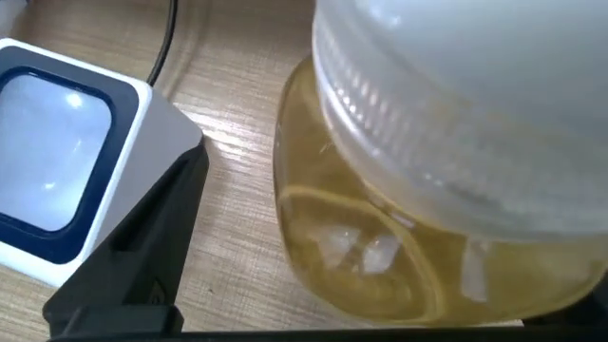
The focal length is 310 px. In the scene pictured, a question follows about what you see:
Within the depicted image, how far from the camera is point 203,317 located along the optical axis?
0.536ft

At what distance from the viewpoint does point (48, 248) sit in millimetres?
142

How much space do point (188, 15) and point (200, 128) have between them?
94 mm

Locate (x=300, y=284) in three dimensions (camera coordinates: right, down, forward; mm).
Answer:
(-2, 64, 169)

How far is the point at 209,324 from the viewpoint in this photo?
0.163 meters

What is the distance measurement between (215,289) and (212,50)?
15.6cm

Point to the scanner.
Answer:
(57, 180)

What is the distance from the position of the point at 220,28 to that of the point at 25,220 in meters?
0.164

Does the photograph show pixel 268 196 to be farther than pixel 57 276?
Yes

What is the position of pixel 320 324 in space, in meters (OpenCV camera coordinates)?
(0.008, 0.083, 0.164)

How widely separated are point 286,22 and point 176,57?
0.082 m

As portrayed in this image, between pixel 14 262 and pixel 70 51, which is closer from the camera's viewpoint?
pixel 14 262

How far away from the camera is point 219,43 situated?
217 millimetres

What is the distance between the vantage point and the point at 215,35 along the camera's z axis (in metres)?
0.219

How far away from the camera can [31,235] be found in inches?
5.70

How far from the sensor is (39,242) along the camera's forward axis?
0.470 feet

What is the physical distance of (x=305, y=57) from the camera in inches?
8.30
